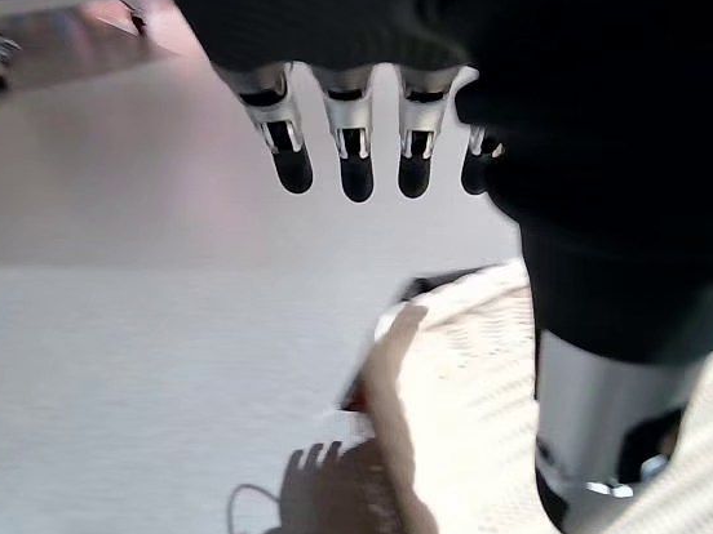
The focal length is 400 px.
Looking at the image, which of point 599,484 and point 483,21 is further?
point 599,484

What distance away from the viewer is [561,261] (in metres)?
0.064

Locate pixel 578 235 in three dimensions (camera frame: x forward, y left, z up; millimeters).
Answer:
(59, -32, 4)

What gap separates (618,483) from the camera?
8.0cm

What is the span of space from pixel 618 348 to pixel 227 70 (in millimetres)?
95

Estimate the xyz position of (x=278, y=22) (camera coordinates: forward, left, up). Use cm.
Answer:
(7.5, 1.4, 4.2)

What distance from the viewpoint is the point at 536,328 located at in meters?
0.078

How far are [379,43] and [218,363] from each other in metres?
0.439

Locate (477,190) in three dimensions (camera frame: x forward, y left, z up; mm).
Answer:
(171, -50, 32)

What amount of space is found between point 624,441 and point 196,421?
16.44 inches

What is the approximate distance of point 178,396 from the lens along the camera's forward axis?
42.7cm

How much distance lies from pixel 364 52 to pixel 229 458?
40.1 cm

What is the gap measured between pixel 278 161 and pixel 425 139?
2.49 inches

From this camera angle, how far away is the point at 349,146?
0.185 meters

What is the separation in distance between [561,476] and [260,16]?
110mm

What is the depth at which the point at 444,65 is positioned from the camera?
3.32 inches

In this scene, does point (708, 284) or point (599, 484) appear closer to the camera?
point (708, 284)

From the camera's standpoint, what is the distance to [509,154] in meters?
0.065

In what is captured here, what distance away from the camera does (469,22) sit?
5.8 cm

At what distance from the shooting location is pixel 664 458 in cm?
7.6

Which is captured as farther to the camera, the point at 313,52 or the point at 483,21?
the point at 313,52
